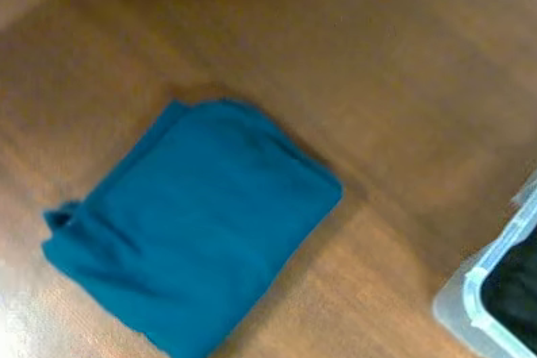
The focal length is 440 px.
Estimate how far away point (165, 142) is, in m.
0.430
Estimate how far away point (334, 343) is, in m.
0.443
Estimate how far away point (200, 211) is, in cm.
41.1
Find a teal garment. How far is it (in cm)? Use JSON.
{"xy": [175, 243], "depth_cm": 40.3}
